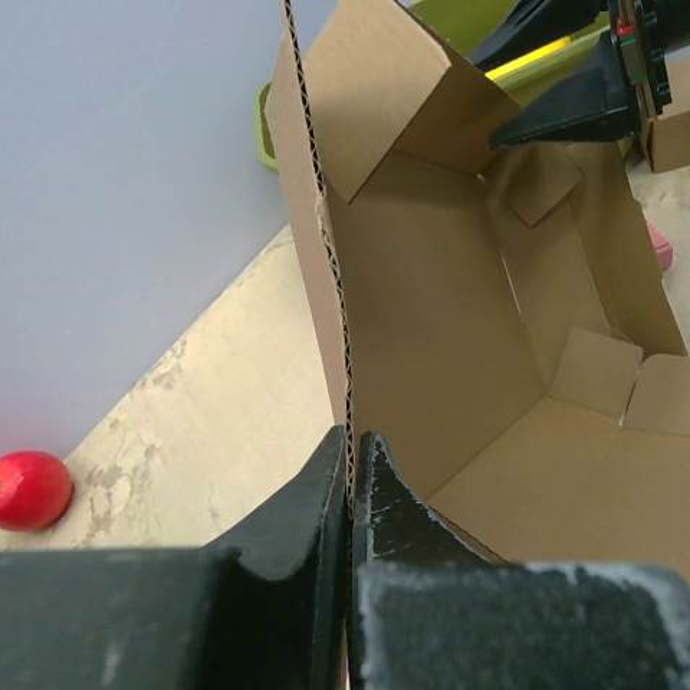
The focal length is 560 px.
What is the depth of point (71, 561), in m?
0.03
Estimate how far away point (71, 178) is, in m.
0.55
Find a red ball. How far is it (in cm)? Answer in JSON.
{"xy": [25, 489], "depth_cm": 51.8}
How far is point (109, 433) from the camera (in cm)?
61.1
